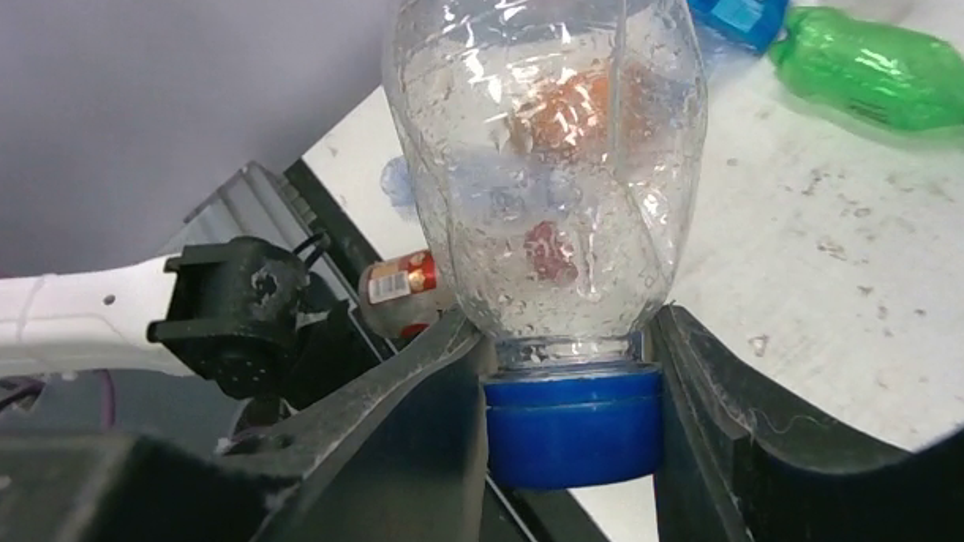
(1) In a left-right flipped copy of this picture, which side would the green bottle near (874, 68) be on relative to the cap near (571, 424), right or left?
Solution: Left
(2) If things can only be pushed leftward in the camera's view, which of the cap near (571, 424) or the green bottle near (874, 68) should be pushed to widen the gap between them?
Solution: The cap
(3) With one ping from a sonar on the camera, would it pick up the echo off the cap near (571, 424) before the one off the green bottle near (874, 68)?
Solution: Yes
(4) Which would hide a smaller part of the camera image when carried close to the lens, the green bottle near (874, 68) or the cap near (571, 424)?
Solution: The cap
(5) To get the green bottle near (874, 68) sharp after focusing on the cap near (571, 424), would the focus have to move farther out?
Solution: Yes
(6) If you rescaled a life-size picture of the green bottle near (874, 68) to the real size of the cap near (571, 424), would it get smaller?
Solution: Yes
